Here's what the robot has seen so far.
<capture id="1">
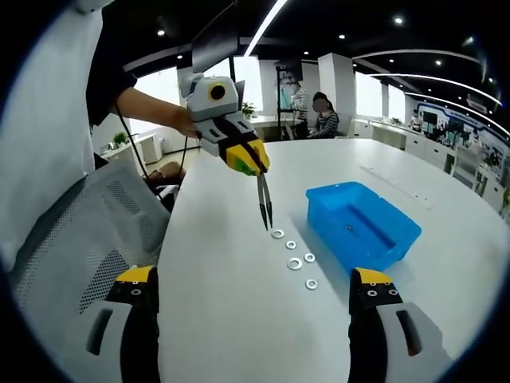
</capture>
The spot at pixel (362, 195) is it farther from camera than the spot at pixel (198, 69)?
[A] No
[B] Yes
A
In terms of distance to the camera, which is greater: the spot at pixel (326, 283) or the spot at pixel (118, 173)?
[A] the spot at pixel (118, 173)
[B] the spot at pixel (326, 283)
A
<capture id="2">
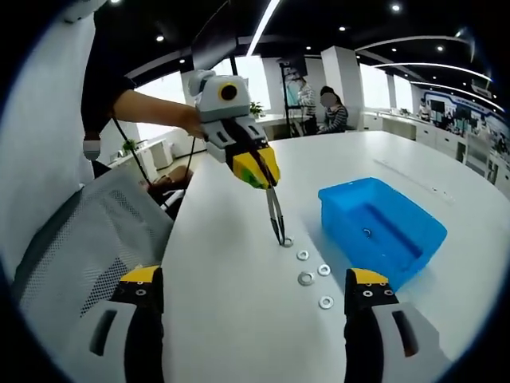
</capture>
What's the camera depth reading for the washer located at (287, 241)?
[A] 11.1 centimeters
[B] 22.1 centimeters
B
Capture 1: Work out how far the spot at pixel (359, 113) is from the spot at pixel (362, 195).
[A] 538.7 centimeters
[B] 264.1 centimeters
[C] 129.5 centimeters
A
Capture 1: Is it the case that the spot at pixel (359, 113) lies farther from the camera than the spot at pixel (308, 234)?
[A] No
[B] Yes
B
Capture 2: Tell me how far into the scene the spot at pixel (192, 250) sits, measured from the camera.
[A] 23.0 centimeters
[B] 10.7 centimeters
A
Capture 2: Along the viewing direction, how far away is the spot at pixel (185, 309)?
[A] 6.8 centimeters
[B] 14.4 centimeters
B
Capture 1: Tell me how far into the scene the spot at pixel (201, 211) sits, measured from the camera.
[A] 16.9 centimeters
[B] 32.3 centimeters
B
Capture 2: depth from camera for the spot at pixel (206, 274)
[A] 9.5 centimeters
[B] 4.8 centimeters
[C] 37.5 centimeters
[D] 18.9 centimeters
D
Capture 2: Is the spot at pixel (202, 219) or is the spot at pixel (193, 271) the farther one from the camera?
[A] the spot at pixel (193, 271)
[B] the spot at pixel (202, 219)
B
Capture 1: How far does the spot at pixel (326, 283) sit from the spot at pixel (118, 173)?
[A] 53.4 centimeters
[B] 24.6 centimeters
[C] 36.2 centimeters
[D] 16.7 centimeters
C
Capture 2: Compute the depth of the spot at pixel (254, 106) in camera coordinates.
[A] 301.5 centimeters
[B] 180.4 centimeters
A
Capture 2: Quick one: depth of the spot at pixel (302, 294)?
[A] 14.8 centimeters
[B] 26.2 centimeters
A
